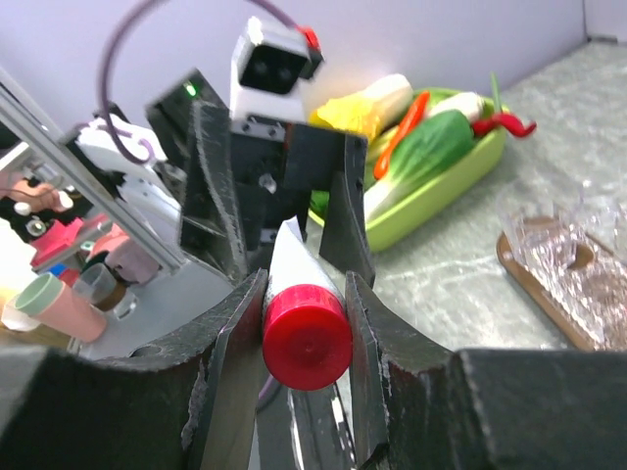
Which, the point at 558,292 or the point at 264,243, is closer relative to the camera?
the point at 264,243

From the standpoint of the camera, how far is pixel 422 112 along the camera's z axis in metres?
0.655

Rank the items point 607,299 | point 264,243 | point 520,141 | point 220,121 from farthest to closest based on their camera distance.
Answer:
1. point 520,141
2. point 607,299
3. point 264,243
4. point 220,121

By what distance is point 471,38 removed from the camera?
2.476 ft

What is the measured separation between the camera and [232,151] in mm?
270

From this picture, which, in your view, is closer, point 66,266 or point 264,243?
point 264,243

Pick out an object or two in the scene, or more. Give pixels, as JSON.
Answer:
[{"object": "cap", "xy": [306, 338]}]

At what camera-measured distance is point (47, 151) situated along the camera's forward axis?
0.663 meters

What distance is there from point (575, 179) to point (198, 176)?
542mm

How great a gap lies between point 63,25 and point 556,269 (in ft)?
2.521

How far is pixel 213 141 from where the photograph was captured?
0.240 m

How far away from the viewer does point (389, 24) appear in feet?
2.323

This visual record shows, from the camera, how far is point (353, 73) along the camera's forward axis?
2.439 ft

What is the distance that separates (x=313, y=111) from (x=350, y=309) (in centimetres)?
69.6

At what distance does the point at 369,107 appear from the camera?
2.300ft

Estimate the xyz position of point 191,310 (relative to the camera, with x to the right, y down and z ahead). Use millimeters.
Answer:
(-250, 151, 745)

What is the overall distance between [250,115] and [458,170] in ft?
1.302

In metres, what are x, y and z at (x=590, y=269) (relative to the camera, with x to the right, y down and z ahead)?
(0.244, 0.033, 0.345)
